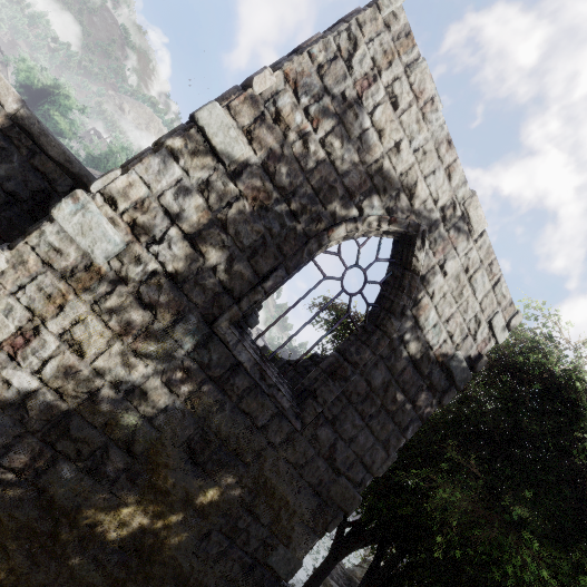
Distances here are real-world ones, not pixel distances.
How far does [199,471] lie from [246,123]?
4331mm

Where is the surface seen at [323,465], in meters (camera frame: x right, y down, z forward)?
(0.44, 2.57, 5.61)

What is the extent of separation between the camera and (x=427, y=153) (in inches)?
207

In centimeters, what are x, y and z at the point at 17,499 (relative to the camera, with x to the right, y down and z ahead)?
(-290, 214, 371)

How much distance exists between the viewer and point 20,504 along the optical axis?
12.2 feet

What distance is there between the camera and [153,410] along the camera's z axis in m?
4.18

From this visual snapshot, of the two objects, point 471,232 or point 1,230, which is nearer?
point 1,230

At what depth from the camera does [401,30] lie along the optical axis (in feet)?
15.1

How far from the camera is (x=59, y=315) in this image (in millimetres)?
3506

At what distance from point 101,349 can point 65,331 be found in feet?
1.33

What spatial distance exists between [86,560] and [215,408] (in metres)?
2.19

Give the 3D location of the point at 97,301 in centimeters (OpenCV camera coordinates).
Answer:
(-206, 7, 364)

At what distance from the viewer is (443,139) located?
5347mm

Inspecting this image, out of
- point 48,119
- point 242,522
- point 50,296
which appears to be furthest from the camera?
point 48,119

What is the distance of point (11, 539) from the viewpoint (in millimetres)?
3765

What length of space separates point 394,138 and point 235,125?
2330 millimetres

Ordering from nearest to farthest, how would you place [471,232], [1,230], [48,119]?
1. [1,230]
2. [471,232]
3. [48,119]

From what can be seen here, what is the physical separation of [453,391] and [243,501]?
3993 mm

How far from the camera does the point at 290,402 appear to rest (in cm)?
504

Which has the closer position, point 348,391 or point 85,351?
point 85,351

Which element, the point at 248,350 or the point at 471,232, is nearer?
the point at 248,350

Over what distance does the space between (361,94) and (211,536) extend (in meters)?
6.18

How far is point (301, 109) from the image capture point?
4.21 meters
